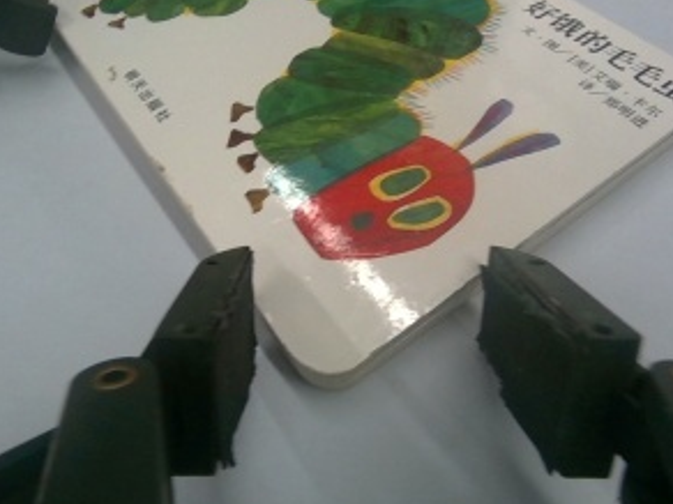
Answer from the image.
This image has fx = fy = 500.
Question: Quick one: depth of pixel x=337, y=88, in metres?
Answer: approximately 0.130 m

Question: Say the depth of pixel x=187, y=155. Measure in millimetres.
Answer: approximately 123 mm

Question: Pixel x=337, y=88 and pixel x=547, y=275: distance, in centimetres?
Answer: approximately 7.5 cm

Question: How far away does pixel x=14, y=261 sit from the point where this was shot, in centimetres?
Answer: approximately 13.0 cm

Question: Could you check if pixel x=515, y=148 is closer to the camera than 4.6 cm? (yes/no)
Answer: no

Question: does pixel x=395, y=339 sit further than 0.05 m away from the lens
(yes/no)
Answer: yes

